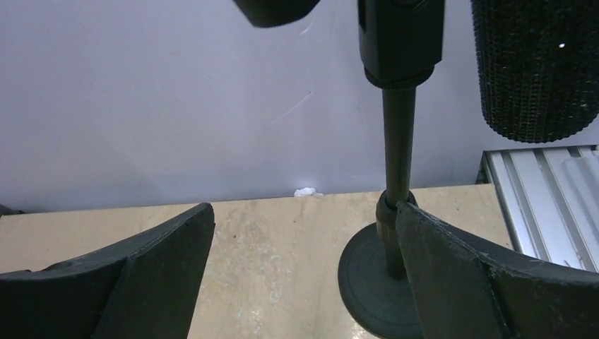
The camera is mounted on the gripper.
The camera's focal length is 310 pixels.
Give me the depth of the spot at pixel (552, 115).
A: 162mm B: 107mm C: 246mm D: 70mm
B
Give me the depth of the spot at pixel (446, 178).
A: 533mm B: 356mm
B
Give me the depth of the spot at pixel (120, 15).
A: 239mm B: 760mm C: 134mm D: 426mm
A
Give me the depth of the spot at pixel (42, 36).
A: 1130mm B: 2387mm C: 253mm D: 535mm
C
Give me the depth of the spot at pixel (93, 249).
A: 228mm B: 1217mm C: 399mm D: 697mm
C
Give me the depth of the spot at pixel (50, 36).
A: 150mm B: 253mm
B
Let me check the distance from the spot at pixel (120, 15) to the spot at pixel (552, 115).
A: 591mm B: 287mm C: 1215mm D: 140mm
B
